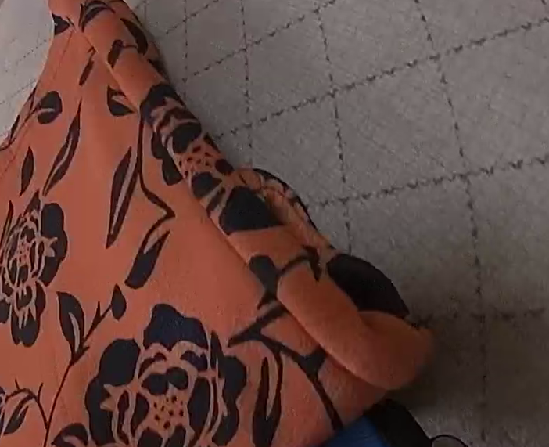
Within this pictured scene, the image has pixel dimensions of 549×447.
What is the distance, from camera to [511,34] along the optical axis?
0.350 ft

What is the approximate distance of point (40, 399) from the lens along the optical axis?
0.16 meters

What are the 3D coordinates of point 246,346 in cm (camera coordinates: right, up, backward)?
(-0.5, -2.6, -10.2)

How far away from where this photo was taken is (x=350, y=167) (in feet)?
0.44

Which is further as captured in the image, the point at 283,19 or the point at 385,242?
the point at 283,19

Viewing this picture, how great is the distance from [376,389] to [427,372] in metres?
0.03

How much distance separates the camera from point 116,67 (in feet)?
0.52

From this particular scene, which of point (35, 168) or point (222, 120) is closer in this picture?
point (222, 120)

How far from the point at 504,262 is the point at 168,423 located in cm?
9.1

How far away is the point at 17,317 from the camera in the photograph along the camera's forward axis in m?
0.19

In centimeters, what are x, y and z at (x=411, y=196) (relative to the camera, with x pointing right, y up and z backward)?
(3.5, 0.6, -11.9)

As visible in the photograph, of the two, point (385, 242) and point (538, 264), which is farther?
point (385, 242)

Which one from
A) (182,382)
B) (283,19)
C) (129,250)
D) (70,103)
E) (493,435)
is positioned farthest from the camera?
(70,103)

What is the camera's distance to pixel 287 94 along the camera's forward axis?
0.503 ft

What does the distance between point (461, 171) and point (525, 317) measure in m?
0.04

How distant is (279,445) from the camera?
9.2 centimetres

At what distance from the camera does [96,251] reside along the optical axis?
0.506 feet

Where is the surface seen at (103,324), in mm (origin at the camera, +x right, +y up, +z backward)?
(-53, -33, -144)

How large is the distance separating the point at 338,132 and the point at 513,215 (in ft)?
0.19

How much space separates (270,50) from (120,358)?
11.4cm

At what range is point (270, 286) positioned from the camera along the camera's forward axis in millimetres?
100

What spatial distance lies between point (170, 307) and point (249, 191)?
1.42 inches

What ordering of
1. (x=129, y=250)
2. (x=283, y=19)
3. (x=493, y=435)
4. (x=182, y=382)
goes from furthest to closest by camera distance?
(x=283, y=19) > (x=129, y=250) > (x=182, y=382) > (x=493, y=435)
